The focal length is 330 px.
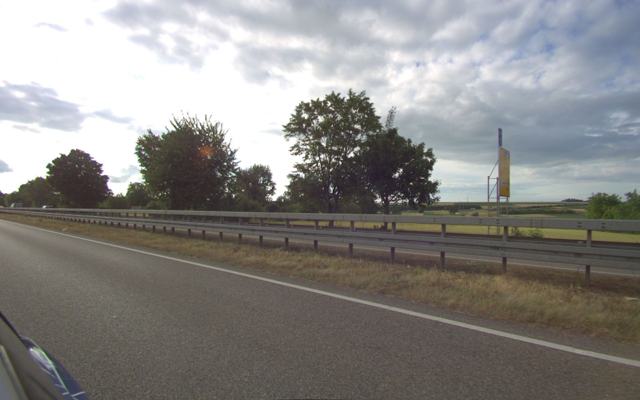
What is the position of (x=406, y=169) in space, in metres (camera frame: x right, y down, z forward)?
(5.77, -1.78, 20.89)

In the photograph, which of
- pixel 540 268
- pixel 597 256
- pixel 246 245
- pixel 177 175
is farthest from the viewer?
pixel 177 175

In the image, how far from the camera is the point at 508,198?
18.4 metres

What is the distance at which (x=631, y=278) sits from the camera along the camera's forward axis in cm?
634

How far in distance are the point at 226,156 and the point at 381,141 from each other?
21.2 metres

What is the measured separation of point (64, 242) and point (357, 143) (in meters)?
18.7

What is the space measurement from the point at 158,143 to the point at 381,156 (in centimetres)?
3218

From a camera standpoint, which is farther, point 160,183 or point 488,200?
point 160,183

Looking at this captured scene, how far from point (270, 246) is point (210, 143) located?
94.8 feet

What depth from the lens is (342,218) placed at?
9.51 metres

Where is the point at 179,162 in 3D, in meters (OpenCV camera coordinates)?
(-14.24, -3.69, 34.90)

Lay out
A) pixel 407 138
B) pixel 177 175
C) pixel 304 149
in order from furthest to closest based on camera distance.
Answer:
pixel 177 175 > pixel 304 149 > pixel 407 138

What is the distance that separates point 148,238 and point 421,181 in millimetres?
15879

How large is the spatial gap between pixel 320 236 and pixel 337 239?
62 cm

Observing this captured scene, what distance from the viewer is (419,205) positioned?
2299 centimetres

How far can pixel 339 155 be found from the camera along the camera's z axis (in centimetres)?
2516

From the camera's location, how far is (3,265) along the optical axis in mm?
8194

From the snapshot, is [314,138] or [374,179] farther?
[314,138]

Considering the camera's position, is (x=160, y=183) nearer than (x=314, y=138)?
No

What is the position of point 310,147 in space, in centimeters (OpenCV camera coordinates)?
(-35, -400, 2655)

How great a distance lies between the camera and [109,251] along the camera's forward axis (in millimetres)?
10334

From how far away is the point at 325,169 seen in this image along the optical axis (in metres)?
25.1

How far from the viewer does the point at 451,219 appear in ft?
24.5
